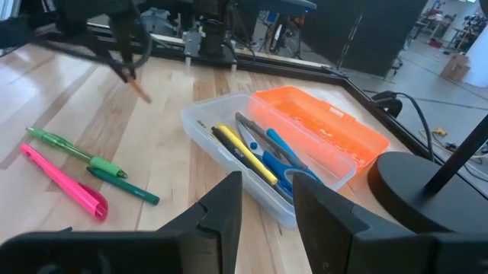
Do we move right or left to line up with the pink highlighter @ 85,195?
Pretty sure it's left.
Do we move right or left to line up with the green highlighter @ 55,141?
Pretty sure it's left.
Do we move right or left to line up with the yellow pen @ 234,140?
Pretty sure it's left.
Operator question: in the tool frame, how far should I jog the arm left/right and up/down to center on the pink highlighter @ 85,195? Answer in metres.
Move 0.156 metres to the left and 0.072 metres down.
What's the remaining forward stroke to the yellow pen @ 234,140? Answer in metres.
The yellow pen @ 234,140: 0.218 metres.
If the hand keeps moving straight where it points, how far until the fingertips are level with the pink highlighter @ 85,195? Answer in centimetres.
Close to 9.7 centimetres.
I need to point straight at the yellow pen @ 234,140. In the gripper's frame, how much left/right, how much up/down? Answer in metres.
To center the yellow pen @ 234,140 on the tool axis, the gripper moves 0.025 metres to the left and 0.065 metres down.
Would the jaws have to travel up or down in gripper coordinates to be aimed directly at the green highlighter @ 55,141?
Shift down.
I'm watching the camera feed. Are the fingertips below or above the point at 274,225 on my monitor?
In the frame, the fingertips are above the point at 274,225.
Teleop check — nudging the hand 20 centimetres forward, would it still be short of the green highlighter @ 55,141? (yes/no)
no
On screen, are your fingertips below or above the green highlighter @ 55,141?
The fingertips appear below the green highlighter @ 55,141 in the photo.
